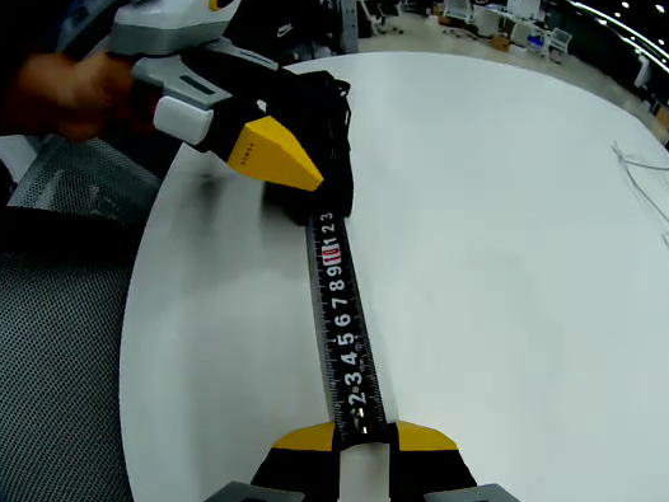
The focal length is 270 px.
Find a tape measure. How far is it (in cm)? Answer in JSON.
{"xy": [350, 373], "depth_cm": 11.7}
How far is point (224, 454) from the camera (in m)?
0.119
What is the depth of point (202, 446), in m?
0.120
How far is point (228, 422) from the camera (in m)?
0.127
